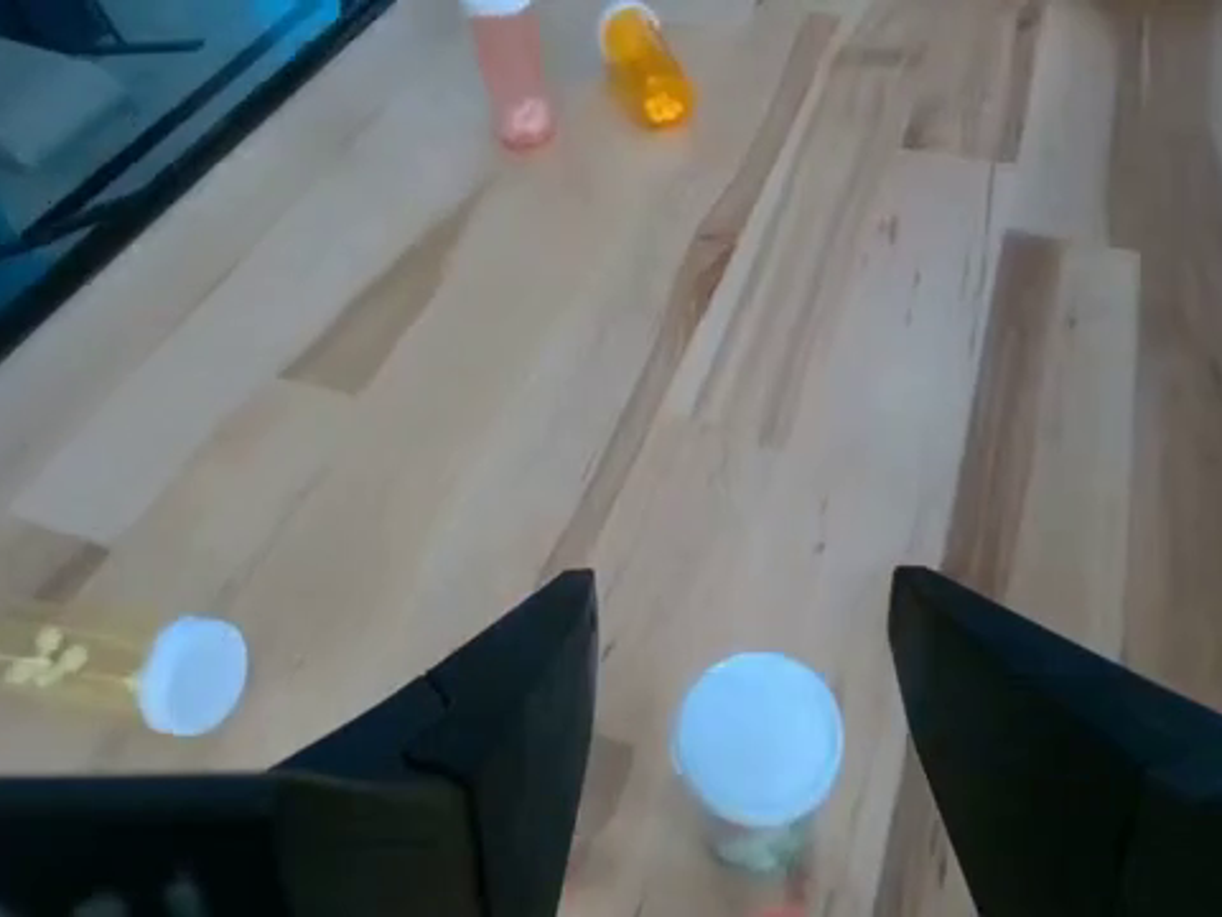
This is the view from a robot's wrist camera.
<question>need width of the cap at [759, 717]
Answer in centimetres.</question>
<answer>About 2.6 centimetres across.</answer>
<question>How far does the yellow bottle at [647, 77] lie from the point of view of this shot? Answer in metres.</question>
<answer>I'd say 0.341 metres.</answer>
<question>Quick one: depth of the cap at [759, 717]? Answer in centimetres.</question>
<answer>13.1 centimetres, roughly.</answer>
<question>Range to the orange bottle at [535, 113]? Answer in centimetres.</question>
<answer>It's roughly 32.9 centimetres from the lens.</answer>
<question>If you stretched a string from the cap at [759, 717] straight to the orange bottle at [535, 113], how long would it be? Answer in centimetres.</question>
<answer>Around 27.5 centimetres.</answer>
